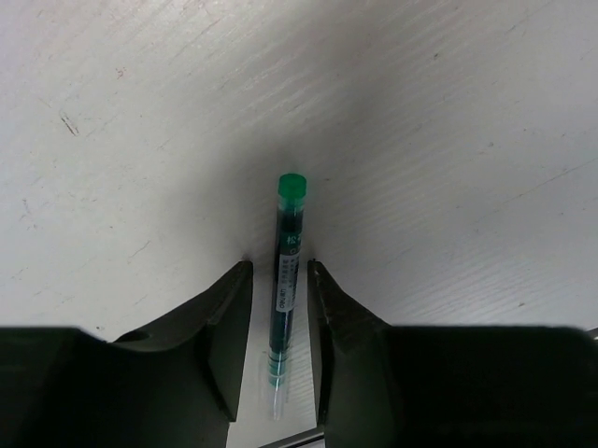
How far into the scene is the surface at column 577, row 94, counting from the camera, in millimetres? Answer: Somewhere near 112 mm.
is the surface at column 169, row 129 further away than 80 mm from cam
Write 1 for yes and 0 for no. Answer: 1
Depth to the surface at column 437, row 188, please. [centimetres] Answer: Close to 13.0 cm.
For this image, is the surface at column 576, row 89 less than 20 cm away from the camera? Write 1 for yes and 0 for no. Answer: 1
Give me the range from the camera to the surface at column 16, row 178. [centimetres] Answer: Its depth is about 12.7 cm.
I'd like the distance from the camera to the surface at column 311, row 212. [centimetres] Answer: Around 13.5 cm.
